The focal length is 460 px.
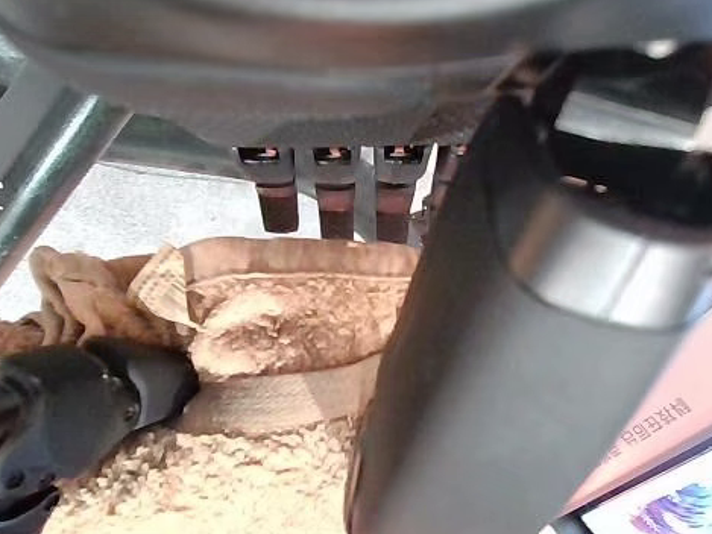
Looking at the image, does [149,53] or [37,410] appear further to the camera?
[37,410]

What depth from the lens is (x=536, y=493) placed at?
0.239 feet

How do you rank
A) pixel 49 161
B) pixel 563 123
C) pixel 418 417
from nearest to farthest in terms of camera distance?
1. pixel 563 123
2. pixel 418 417
3. pixel 49 161

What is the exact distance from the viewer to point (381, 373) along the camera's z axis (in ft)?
0.284

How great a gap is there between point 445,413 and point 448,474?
0.041ft

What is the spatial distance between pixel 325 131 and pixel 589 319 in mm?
48

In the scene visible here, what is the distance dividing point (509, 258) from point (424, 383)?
0.026 meters

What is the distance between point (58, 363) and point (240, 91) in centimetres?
8.9

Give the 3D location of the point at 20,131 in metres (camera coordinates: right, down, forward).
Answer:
(-0.204, -0.083, 0.280)

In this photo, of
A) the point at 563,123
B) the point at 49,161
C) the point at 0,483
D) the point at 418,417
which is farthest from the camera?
the point at 49,161

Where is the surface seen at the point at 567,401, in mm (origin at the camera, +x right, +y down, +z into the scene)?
(27, 17, 60)

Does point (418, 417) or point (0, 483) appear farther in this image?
point (0, 483)

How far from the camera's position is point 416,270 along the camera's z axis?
0.075m

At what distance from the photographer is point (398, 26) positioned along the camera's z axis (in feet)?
0.163

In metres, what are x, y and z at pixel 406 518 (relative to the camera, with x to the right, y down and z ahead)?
(0.009, 0.045, 0.084)

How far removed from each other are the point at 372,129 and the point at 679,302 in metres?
0.048

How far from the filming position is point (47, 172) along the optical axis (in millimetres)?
300

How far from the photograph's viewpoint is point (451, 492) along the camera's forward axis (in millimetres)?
76

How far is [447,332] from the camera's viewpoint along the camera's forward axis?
6.7 centimetres

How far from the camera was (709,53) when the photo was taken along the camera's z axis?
1.95 inches

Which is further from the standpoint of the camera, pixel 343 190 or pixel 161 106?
pixel 343 190

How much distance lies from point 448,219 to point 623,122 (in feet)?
0.077

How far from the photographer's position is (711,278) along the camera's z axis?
2.02 inches
